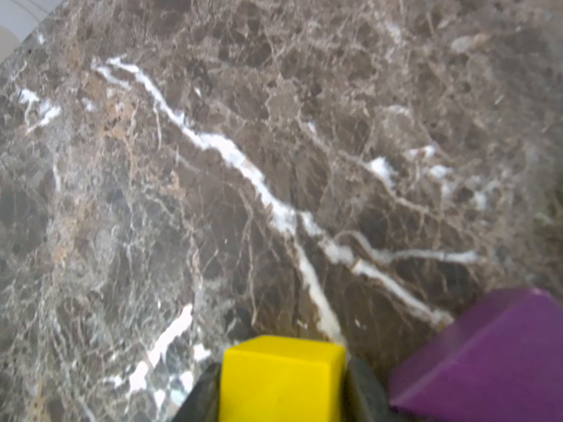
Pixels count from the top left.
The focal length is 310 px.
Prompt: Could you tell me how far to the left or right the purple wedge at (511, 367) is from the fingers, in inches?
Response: 1.9 inches to the right

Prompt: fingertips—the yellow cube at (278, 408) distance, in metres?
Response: 0.019 metres

